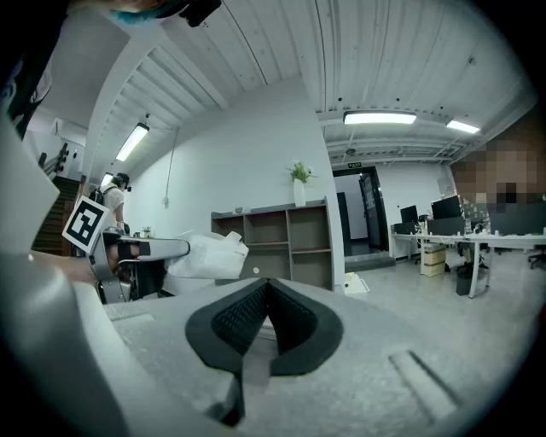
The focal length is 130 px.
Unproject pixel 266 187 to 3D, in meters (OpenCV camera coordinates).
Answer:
(-0.050, -0.238, 1.007)

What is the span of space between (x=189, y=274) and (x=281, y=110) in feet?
4.742

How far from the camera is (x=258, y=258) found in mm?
970

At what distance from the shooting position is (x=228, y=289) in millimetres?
85

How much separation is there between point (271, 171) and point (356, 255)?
315.7 centimetres

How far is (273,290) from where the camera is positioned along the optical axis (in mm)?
96

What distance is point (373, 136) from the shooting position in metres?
1.965

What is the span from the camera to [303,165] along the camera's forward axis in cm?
80.1

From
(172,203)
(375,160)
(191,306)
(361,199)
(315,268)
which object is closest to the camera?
(191,306)

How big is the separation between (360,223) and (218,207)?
3954 millimetres

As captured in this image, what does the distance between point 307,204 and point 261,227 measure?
15.18 inches

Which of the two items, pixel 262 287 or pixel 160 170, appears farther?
pixel 160 170

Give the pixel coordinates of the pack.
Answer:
(206,255)

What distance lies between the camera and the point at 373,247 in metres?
3.085

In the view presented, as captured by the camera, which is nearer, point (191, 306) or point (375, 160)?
point (191, 306)

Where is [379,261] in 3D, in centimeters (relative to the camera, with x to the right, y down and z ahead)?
(259.6, 108.4, 253.3)

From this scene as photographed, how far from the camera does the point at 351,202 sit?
3.616 meters

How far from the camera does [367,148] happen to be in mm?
2508
